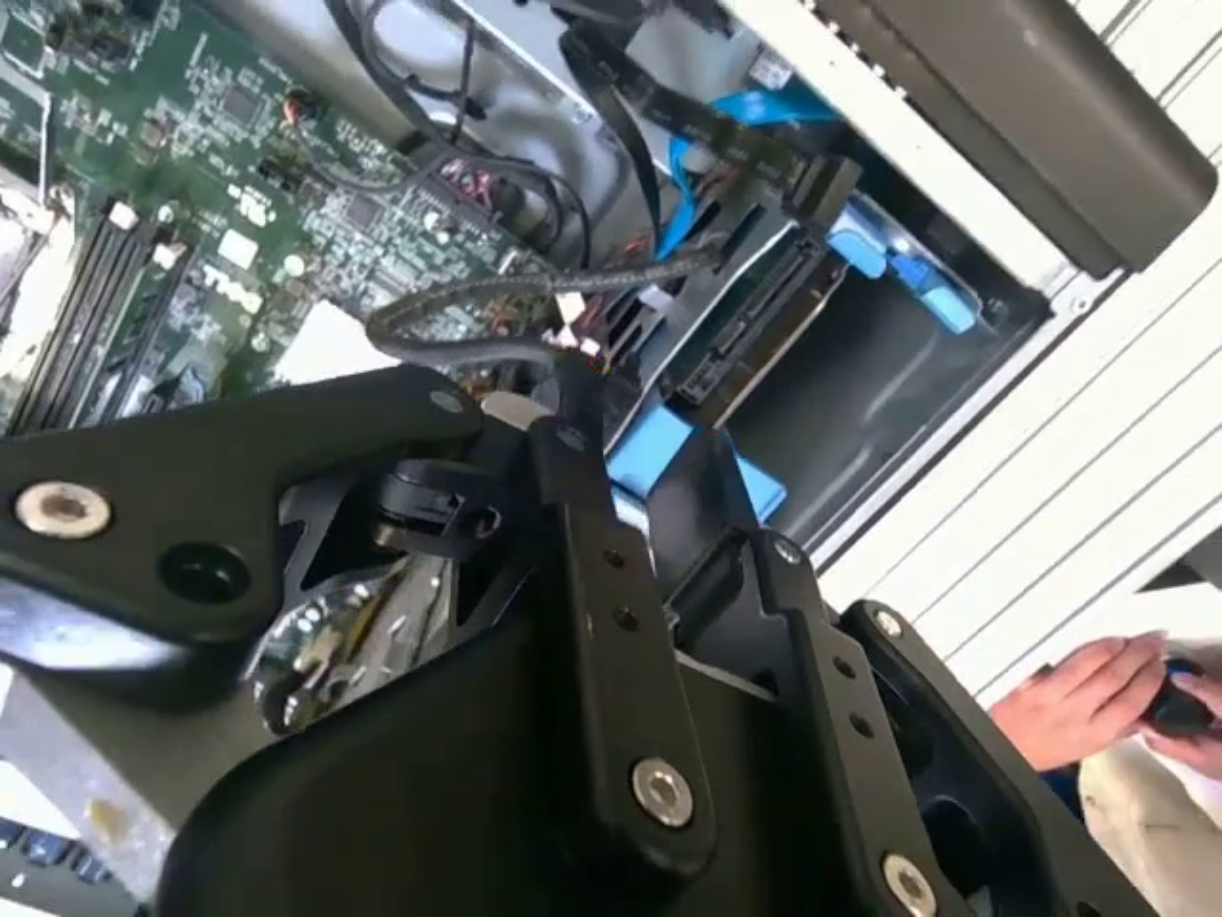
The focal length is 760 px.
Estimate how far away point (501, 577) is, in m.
0.106
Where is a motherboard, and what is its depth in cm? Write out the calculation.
Location: (146, 128)
Edge pixels: (62, 215), (506, 215)
Apparent span = 506 - 62 = 444 px
Actual span: about 18.6 cm
Depth = focal length * actual span / apparent span = 760 * 18.6 / 444 = 31.8 cm
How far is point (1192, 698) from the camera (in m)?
0.575
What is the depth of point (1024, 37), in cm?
16.4
